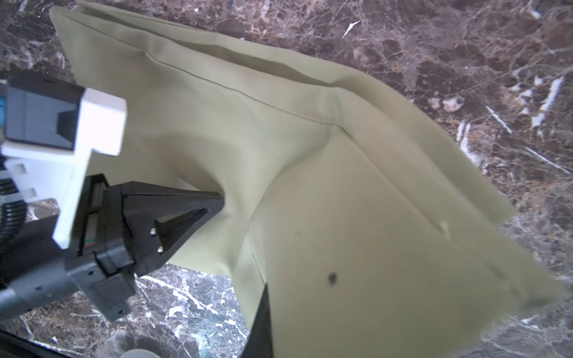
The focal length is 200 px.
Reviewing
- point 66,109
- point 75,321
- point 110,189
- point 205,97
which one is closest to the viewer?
point 66,109

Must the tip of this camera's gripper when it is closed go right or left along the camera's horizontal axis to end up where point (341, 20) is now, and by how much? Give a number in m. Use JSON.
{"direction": "right", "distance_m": 0.050}

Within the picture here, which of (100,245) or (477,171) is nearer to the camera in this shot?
(100,245)

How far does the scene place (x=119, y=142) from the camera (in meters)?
0.126

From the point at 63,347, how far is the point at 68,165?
1.112 feet

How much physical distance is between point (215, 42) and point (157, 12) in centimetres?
7.3

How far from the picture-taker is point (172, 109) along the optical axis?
0.666ft

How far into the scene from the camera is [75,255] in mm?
118

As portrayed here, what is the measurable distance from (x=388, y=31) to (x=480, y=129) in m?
0.115

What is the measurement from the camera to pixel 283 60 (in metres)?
0.186

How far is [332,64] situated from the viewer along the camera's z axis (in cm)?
18.0

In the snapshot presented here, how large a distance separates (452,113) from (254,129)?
7.01 inches

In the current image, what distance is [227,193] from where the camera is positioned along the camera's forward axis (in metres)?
0.208

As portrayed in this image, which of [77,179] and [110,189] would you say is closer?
[77,179]

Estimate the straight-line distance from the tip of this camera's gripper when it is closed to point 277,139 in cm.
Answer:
12.6

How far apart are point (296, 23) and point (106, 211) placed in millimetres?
215

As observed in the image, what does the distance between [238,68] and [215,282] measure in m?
0.217

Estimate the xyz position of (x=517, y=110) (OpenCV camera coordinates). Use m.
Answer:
(0.196, -0.054, 0.170)

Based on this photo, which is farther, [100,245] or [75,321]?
[75,321]

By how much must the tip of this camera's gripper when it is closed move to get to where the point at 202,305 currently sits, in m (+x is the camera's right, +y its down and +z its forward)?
(-0.100, 0.092, 0.145)

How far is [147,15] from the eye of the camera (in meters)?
0.207

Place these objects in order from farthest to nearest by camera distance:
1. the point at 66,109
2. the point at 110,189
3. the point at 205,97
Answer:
1. the point at 205,97
2. the point at 110,189
3. the point at 66,109

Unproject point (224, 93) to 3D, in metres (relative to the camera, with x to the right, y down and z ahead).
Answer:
(-0.059, -0.076, 0.192)

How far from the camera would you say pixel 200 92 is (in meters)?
0.197

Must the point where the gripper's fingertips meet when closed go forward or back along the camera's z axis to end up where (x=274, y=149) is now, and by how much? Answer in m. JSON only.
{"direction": "forward", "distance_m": 0.095}

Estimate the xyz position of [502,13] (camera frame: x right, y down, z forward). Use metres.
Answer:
(0.176, -0.126, 0.164)

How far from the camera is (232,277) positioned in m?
0.217
